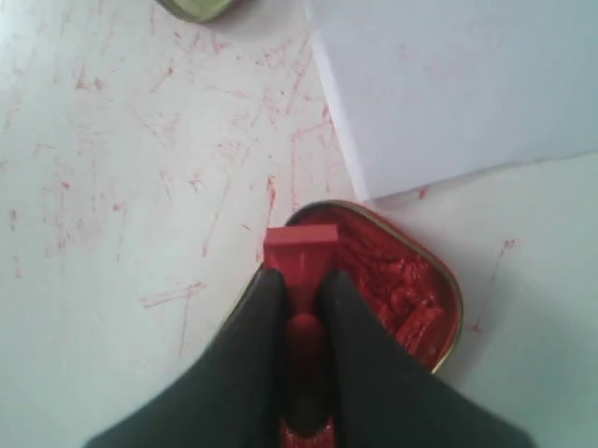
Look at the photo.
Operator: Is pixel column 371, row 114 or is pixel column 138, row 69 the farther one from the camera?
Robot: pixel column 138, row 69
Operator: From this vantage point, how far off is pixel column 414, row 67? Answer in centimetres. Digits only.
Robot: 20.6
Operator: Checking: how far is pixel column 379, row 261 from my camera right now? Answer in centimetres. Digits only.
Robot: 19.3
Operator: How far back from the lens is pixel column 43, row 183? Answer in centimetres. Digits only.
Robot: 26.8
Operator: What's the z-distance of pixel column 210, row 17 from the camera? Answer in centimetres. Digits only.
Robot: 22.7
